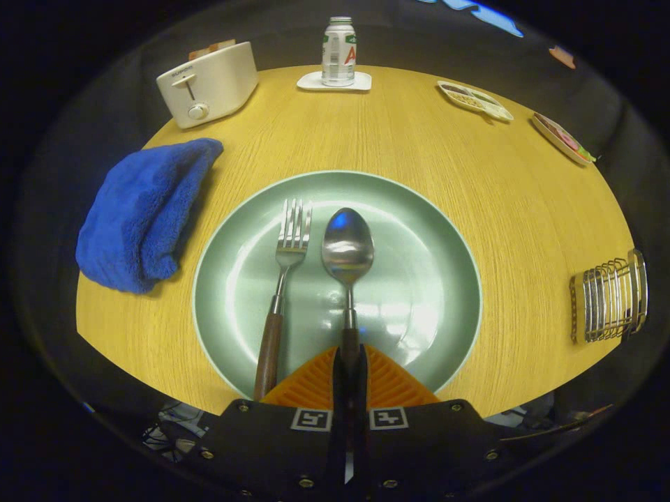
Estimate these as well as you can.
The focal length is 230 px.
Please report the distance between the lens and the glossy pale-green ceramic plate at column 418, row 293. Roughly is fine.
6 in
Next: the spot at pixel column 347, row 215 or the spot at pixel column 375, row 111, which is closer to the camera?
the spot at pixel column 347, row 215
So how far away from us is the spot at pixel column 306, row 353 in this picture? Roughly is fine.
5 in
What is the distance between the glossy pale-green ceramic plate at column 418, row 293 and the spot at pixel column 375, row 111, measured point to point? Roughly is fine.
12 in
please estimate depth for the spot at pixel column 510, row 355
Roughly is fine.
5 in
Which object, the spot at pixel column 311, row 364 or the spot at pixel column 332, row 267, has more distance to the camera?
the spot at pixel column 332, row 267
